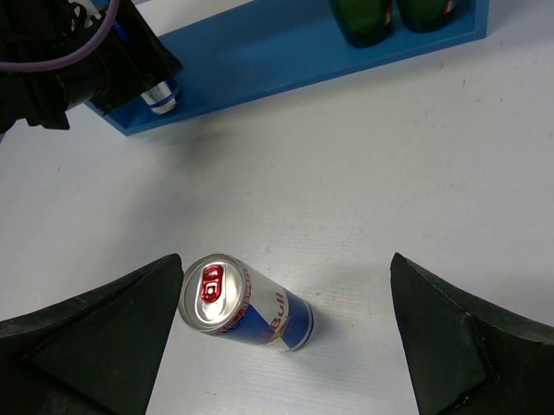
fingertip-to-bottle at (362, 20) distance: 362 millimeters.
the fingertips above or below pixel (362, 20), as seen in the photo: Below.
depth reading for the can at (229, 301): 225 millimeters.
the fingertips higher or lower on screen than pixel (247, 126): Lower.
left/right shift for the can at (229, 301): 37 millimeters to the left.
